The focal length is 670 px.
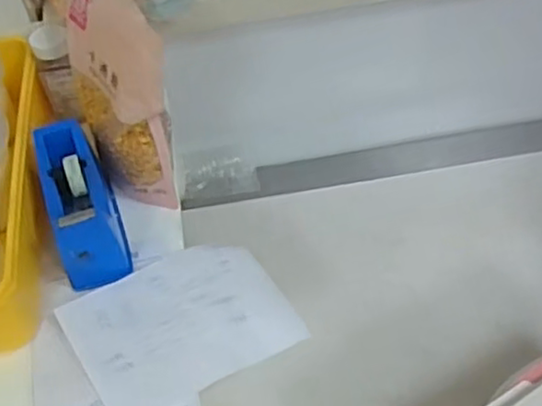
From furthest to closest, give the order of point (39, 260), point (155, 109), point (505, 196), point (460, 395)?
point (505, 196), point (460, 395), point (39, 260), point (155, 109)

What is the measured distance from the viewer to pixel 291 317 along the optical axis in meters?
0.602

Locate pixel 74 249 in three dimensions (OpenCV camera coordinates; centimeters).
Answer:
(-16.6, 3.9, 56.2)

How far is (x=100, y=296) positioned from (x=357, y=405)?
29.6cm

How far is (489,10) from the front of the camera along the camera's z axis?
3.188ft

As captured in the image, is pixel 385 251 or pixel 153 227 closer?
pixel 153 227

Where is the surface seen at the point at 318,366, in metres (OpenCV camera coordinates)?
(0.050, 0.174, 0.711)

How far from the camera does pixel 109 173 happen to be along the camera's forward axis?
661 mm

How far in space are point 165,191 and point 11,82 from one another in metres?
0.189

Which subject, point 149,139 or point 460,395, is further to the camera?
point 460,395

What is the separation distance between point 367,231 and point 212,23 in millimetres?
290

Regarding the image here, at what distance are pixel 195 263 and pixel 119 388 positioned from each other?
132 millimetres

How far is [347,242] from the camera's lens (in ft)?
2.521

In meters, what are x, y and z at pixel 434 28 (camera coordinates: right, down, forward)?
(0.235, -0.252, 0.976)

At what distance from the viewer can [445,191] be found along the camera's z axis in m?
0.805

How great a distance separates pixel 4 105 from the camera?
2.104 feet

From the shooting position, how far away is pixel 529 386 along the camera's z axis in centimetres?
53.9

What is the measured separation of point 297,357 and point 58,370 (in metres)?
0.266

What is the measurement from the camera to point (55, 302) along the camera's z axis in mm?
585

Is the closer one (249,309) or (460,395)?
(249,309)

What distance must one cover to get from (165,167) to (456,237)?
35.9 cm

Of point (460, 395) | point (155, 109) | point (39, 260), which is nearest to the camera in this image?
point (155, 109)

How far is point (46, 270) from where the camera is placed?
606 millimetres
